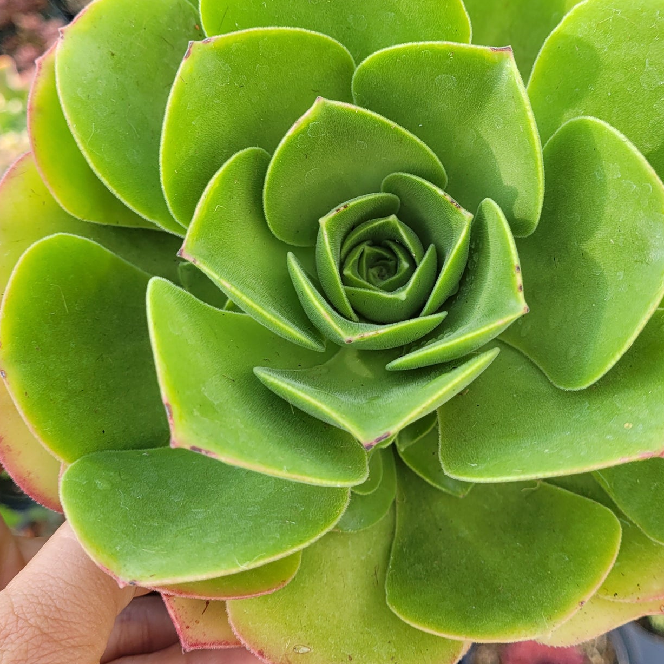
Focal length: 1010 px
The camera is separated from the succulent leaf at (175,520) by 249 mm.
